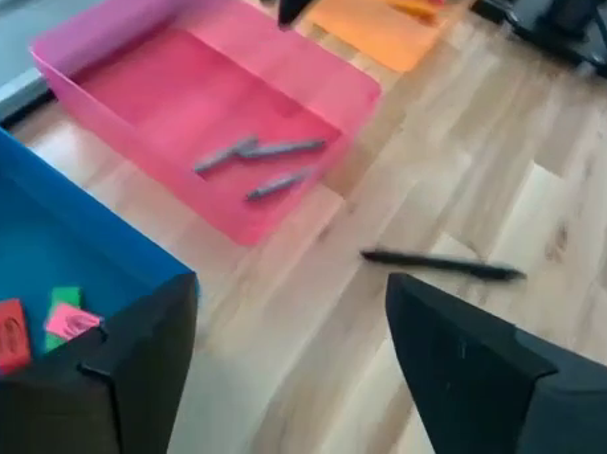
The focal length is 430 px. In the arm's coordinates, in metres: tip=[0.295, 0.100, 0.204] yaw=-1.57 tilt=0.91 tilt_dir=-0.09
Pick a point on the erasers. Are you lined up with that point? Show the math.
Erasers: pixel (72, 322)
Where the gripper would land if lowered vertically: (241, 415)
Offset right in the picture ≈ -0.120 m
Offset up in the picture ≈ 0.054 m
Picture right, in the arm's axes = (cos(yaw), sin(yaw)) = (cos(-1.57), sin(-1.57)) = (0.001, -1.000)
Picture up, in the arm's axes = (-sin(yaw), cos(yaw)) = (1.000, 0.001)
Move = offset right * picture right + offset up * picture up = -0.120 * (0.001, -1.000) + 0.054 * (1.000, 0.001) = (0.054, 0.120) m
Target = tip + move = (0.295, 0.100) + (0.054, 0.120) = (0.349, 0.220) m
Length of the move = sqrt(0.054^2 + 0.120^2) = 0.132 m
Lined up (within 0.02 m)? 0.132 >= 0.02, so no
